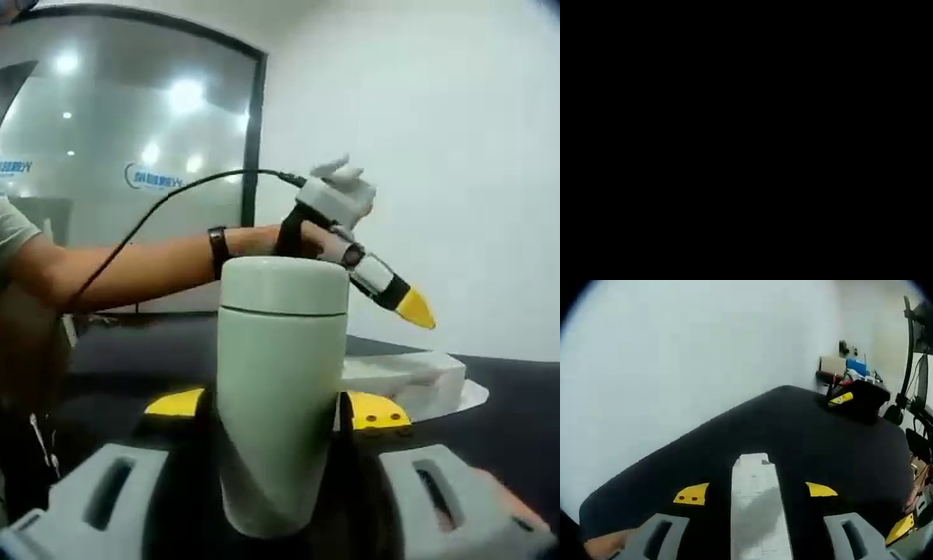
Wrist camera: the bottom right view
deeper object, pixel (851, 357) vs the long white box at (758, 527): Pixel (851, 357)
pixel (713, 338) vs pixel (753, 495) farther: Pixel (713, 338)
pixel (830, 427) range from camera: 35 centimeters
pixel (715, 451) camera depth: 33 centimeters
excess range of pixel (804, 335) relative to pixel (782, 427): 30 centimeters
3D distance between pixel (715, 451) and the long white box at (758, 527): 23 centimeters
